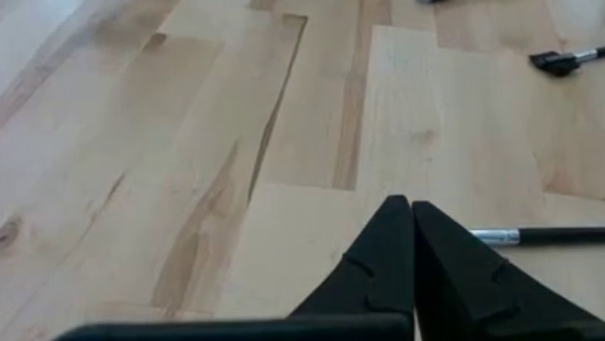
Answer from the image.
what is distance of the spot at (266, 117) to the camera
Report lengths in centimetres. Looks like 25.2 centimetres.
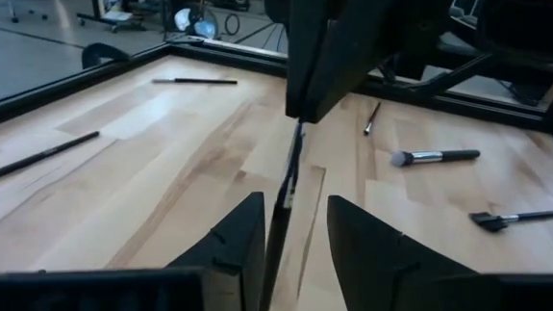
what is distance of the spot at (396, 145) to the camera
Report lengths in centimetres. Looks like 42.3 centimetres.
